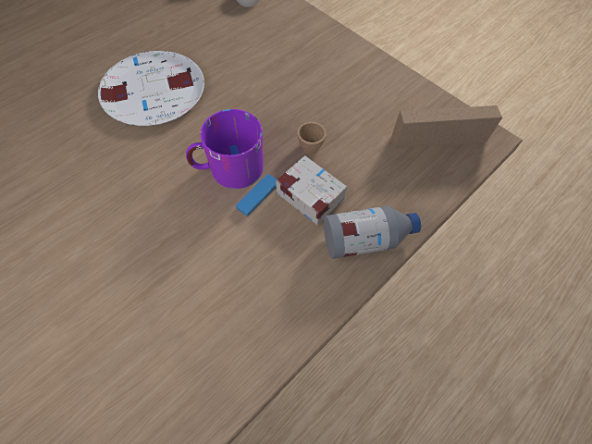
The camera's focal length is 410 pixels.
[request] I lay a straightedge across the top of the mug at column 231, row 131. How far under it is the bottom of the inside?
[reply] 8.1 centimeters
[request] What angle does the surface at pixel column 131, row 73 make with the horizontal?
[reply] 2 degrees
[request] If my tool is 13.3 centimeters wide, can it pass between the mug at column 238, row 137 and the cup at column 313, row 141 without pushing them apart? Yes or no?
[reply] No
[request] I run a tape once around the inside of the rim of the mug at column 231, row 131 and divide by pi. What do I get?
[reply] 8.8 centimeters
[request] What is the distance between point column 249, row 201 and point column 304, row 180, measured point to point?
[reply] 9.3 centimeters
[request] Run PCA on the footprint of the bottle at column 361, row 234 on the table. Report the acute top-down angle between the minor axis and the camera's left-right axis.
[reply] 77 degrees
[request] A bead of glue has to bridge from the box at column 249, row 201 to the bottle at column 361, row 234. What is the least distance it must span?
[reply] 10.5 centimeters
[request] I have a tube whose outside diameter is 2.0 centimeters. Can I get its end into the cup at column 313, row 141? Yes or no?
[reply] Yes
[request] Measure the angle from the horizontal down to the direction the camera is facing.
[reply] 61 degrees
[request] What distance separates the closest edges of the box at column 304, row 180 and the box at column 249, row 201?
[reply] 0.7 centimeters
